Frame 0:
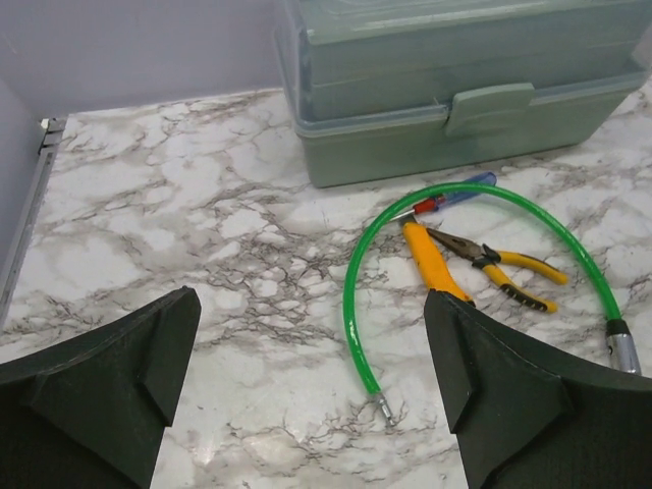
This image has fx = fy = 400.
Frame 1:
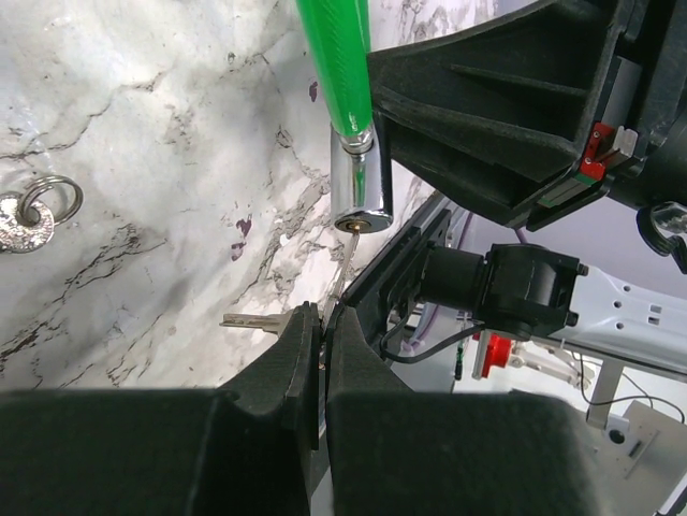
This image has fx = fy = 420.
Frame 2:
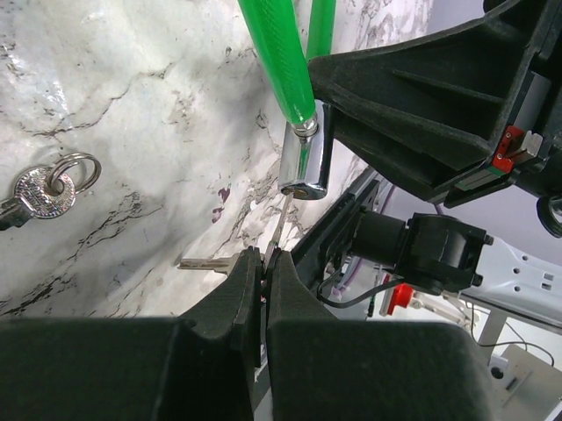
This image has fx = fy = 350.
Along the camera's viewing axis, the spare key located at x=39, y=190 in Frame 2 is 9.6 cm out.
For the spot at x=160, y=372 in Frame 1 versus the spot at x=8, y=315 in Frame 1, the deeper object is the spot at x=160, y=372 in Frame 1.
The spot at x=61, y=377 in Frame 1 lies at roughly 12.7 cm from the camera.
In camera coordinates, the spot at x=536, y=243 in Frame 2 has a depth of 60.6 cm.
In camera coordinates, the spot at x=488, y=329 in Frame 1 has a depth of 40.1 cm.
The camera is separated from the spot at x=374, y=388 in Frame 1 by 7.9 cm.
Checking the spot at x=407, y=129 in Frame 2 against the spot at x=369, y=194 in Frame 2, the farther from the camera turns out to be the spot at x=369, y=194 in Frame 2.
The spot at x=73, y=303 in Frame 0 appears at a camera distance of 44.7 cm.
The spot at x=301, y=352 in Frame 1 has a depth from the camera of 10.0 cm.
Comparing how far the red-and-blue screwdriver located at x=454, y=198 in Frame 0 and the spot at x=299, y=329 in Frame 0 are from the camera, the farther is the red-and-blue screwdriver located at x=454, y=198 in Frame 0.
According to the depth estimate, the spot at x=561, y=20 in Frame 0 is 38.8 cm from the camera.
